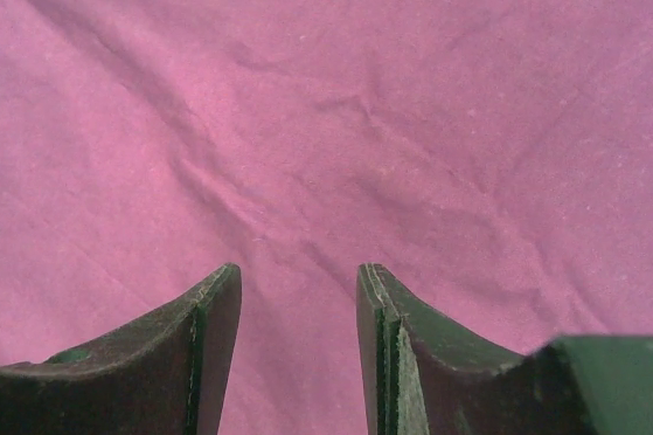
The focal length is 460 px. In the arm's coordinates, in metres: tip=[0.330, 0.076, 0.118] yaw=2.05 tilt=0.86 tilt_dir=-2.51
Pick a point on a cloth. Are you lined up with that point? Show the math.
Cloth: at (459, 112)
Spot straight below the gripper: (334, 245)
Gap right in the image ≈ 0.064 m
Gap up in the image ≈ 0.069 m
Image right, in the arm's axes = (cos(yaw), sin(yaw)) = (cos(2.05), sin(2.05)) = (-0.461, 0.887)
Image up, in the arm's axes = (-sin(yaw), cos(yaw)) = (-0.887, -0.461)
Move = gap right × image right + gap up × image up = 0.064 × (-0.461, 0.887) + 0.069 × (-0.887, -0.461) = (-0.091, 0.025) m
Target = tip + move = (0.330, 0.076) + (-0.091, 0.025) = (0.239, 0.101) m
Length of the move = √((-0.091)² + 0.025²) = 0.094 m
Lined up (within 0.02 m)? 0.094 ≥ 0.02, so no
